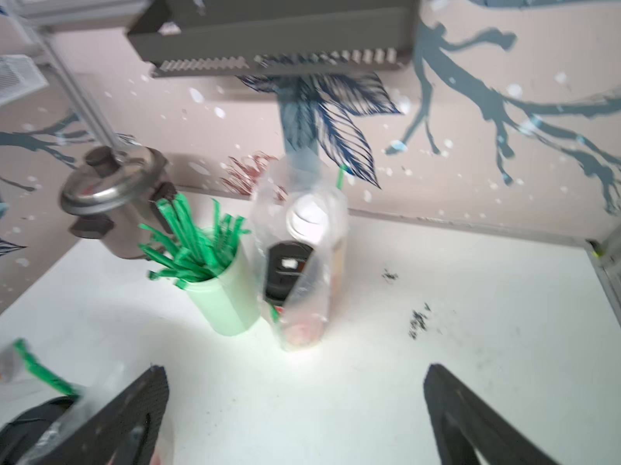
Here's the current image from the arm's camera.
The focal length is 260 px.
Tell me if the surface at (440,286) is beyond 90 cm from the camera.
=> No
